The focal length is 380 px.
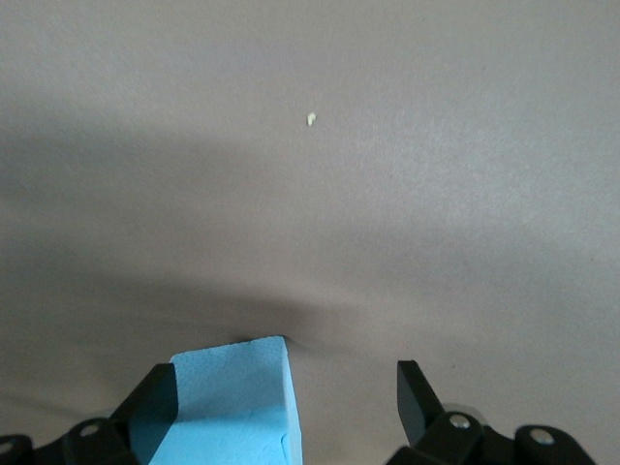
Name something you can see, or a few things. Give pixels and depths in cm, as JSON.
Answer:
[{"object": "blue block", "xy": [228, 407], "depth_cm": 14.9}, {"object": "small pale crumb", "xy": [312, 119], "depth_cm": 17.6}]

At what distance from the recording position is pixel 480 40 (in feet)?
0.574

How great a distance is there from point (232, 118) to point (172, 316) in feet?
0.337

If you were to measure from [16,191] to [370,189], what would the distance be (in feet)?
0.546

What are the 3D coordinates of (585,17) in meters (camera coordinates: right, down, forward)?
(0.129, -0.102, 0.176)

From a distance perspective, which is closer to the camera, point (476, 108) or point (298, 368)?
point (476, 108)

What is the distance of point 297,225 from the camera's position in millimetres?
186

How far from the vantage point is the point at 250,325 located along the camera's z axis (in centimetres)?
19.4

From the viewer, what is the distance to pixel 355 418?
21.0 centimetres

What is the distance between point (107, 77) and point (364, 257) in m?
0.146

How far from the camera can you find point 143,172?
17.5 cm

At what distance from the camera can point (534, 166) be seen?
0.189 m

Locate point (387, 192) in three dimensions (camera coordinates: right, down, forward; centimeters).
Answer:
(3.7, -2.1, 18.6)

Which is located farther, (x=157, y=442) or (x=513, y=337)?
(x=513, y=337)

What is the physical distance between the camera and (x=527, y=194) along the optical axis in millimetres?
192

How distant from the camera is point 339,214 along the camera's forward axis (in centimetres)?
18.6

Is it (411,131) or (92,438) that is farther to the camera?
(411,131)

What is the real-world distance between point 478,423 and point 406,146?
0.123 metres
